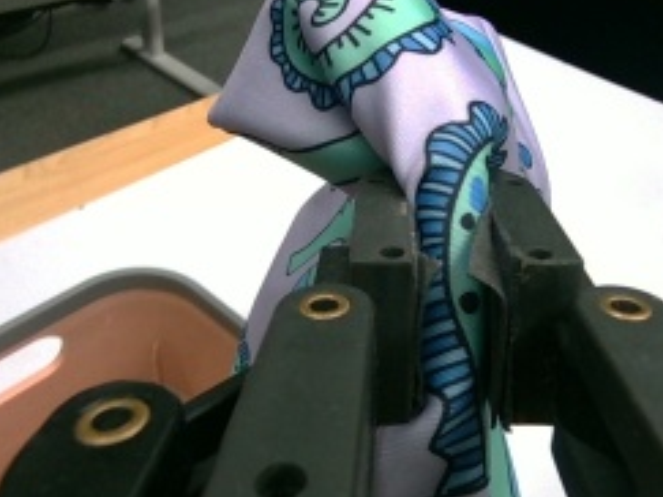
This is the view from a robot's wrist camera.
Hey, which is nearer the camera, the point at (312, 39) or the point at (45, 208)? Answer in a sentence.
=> The point at (312, 39) is closest.
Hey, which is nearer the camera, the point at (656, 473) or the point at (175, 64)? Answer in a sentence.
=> The point at (656, 473) is closest.
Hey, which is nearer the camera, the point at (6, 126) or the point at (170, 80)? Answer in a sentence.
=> The point at (6, 126) is closest.
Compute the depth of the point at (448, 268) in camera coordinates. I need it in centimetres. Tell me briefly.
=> Roughly 9.4 centimetres.
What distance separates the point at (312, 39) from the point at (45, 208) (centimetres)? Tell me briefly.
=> approx 43.7 centimetres
